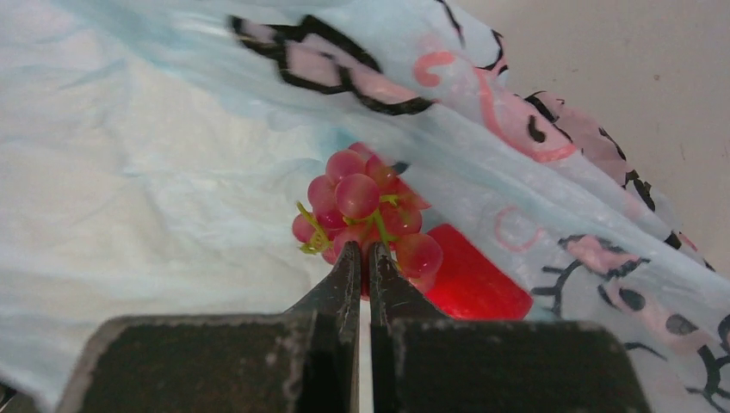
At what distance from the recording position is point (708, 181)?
25.5cm

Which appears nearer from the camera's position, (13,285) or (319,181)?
(319,181)

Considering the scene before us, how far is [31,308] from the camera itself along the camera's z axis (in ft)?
0.92

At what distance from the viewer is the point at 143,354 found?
1.29 inches

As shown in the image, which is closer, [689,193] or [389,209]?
[389,209]

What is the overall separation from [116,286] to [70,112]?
0.14 m

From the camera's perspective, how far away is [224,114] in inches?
10.95

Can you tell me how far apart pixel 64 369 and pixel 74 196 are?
0.430 feet

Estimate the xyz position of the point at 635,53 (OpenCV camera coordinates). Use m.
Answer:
(0.192, -0.111, 0.263)

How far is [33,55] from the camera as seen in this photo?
0.944 ft

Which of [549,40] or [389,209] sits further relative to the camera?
[549,40]

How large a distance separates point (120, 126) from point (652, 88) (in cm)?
39.7

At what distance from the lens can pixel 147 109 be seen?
283mm

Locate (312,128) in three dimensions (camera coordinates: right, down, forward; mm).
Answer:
(-40, -57, 265)

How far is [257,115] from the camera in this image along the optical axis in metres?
0.27

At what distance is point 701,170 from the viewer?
0.838 feet

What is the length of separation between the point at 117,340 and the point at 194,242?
0.873 ft

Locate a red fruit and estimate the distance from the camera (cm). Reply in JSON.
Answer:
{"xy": [469, 280], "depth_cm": 17.3}
